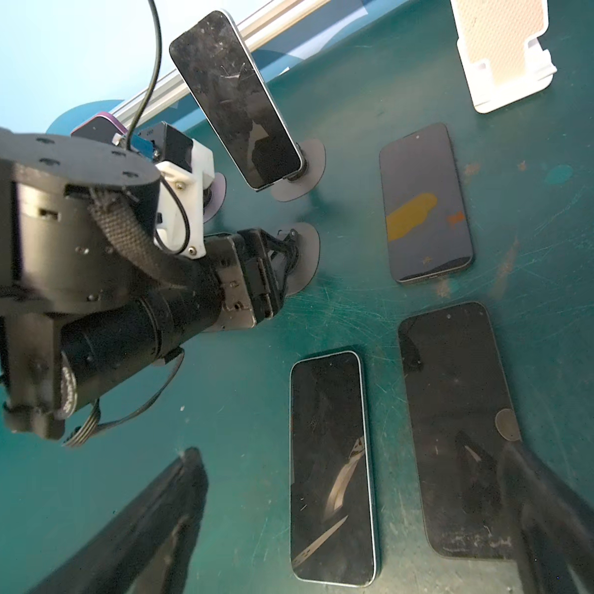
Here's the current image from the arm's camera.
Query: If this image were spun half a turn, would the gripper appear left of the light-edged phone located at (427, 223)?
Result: No
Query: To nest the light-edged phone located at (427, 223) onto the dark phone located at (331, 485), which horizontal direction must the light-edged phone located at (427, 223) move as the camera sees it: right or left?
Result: Left
